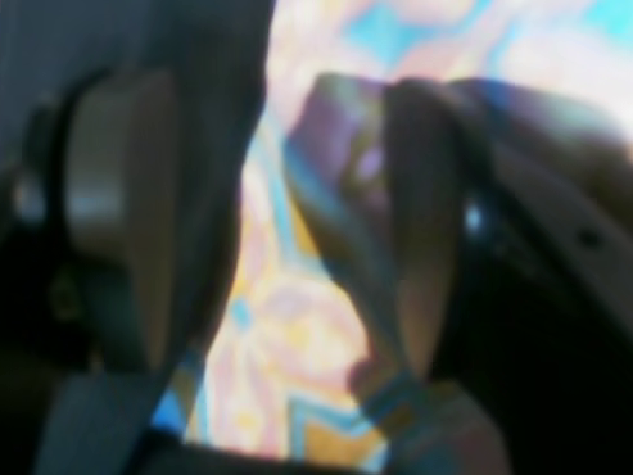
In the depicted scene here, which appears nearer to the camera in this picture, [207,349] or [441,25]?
[441,25]

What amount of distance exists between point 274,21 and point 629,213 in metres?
0.08

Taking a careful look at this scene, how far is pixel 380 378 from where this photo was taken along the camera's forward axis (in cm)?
15.2

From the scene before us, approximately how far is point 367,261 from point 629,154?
5.6 cm

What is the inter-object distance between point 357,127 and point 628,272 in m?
0.08

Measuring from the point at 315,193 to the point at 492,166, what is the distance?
2.75 inches

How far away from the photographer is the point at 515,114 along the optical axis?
12.0 centimetres

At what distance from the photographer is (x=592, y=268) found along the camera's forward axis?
73 millimetres

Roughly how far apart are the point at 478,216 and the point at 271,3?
3.48 inches

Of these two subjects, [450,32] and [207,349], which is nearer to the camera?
[450,32]

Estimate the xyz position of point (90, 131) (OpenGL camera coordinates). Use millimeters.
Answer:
(-27, 13, -83)

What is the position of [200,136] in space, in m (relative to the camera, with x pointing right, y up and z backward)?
(-0.029, 0.025, -0.173)

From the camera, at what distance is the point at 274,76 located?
0.15m

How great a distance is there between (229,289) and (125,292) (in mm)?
91

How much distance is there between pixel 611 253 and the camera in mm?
76

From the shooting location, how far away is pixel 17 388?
82 millimetres

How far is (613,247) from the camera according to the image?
77 mm

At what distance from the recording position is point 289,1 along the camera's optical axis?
148 mm

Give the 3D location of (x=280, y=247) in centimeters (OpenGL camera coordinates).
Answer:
(-0.9, -0.2, -16.3)

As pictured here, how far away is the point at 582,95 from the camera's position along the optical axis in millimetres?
112
